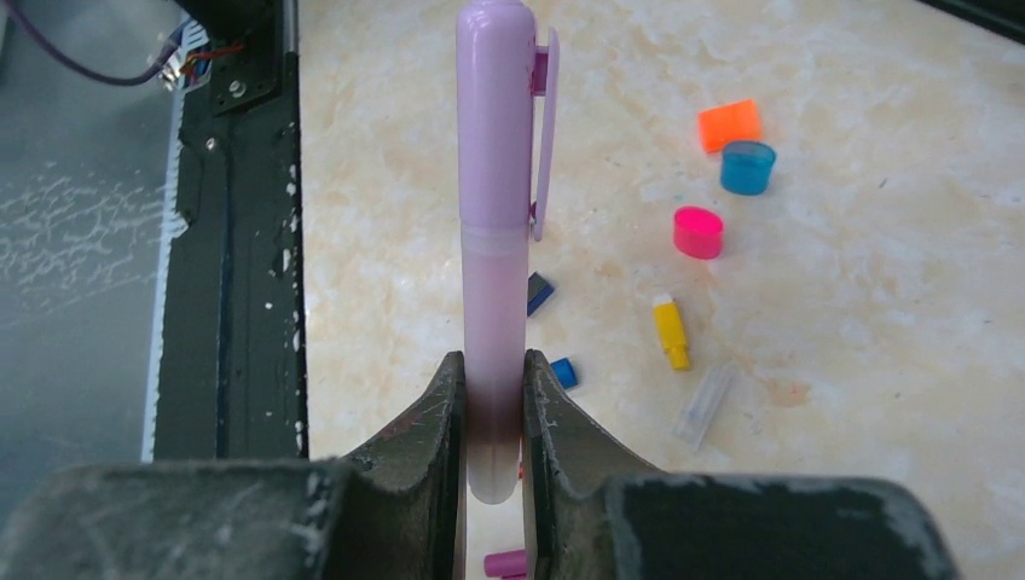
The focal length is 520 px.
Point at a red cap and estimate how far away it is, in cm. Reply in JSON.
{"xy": [695, 222], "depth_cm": 27.0}
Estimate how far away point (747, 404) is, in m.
0.263
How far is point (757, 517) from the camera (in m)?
0.033
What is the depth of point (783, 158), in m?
0.298
